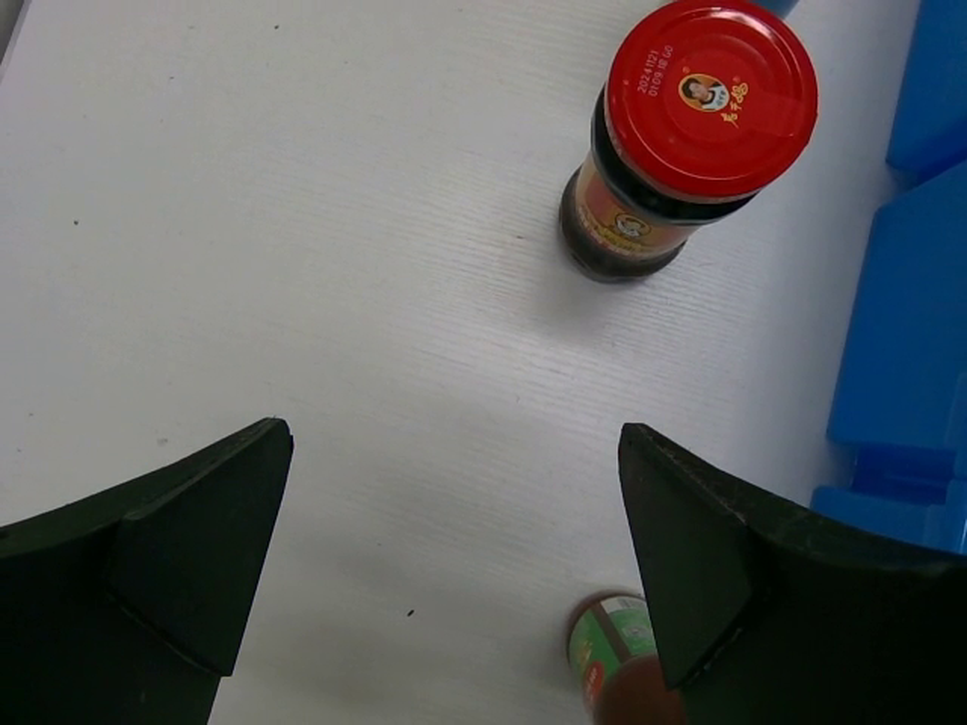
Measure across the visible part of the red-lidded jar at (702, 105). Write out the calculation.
Real size: about 12.5 cm
Endpoints: (563, 224), (791, 30)
Apparent size = sqrt((791 - 563)^2 + (224 - 30)^2) = 299 px
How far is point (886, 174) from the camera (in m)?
0.317
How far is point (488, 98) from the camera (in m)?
0.323
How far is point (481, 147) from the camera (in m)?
0.322
